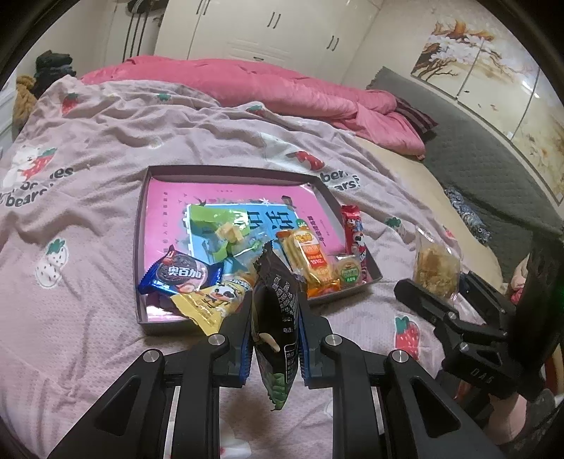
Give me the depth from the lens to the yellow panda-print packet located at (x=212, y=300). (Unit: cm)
16.0 cm

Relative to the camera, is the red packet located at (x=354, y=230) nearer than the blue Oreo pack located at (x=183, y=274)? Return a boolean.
false

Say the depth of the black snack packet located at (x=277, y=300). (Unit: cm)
8.2 cm

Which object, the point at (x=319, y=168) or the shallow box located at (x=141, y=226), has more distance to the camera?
the point at (x=319, y=168)

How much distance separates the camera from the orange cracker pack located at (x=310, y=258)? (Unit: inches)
10.4 in

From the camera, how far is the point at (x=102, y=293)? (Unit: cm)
16.1 cm

